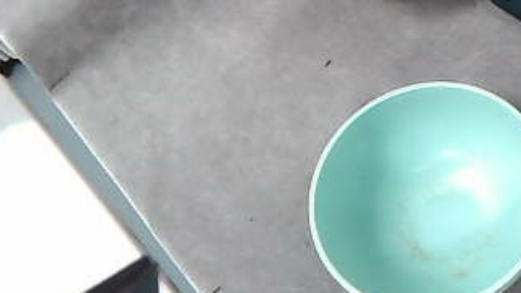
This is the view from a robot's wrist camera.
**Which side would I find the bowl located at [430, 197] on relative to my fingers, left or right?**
Right.

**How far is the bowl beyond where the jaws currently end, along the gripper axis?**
About 10.2in.

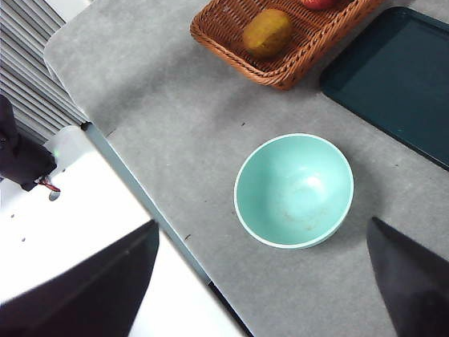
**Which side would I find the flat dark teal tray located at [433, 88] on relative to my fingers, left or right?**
Right.

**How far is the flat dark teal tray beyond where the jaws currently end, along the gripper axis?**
About 12.1in.

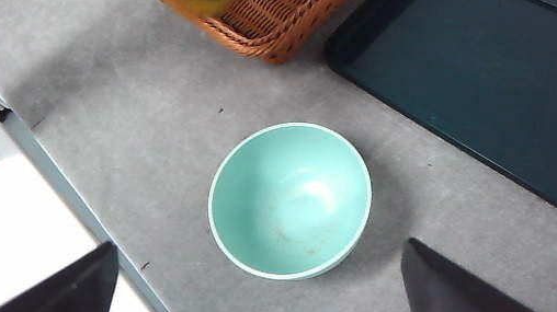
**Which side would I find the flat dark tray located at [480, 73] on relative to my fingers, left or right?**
Right.

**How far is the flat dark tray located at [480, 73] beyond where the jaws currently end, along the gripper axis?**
About 11.8in.

